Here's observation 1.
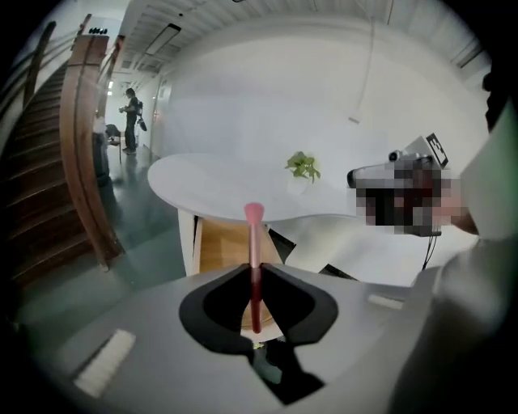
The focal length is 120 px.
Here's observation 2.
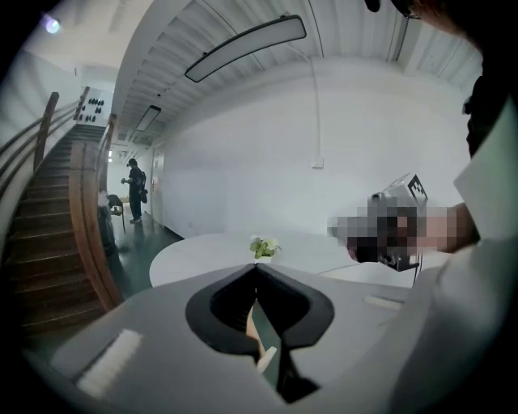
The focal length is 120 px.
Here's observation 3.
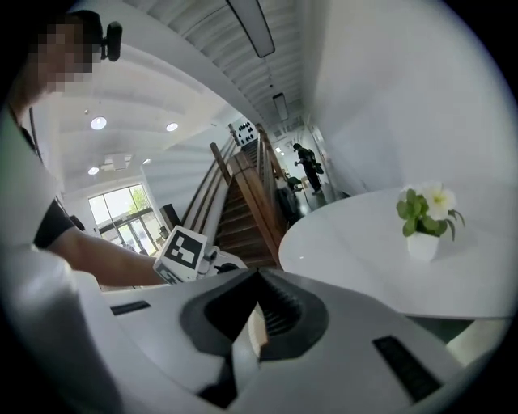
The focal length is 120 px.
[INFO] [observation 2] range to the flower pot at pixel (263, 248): 0.446m
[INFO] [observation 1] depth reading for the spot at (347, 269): 1.048m
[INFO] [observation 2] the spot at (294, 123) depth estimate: 1.011m
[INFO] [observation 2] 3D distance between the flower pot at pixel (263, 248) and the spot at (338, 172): 0.879m
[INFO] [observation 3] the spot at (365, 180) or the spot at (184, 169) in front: the spot at (365, 180)
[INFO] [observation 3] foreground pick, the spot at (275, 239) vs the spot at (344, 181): the spot at (275, 239)
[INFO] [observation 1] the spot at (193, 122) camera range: 1.522m
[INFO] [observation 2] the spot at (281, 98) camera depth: 1.038m
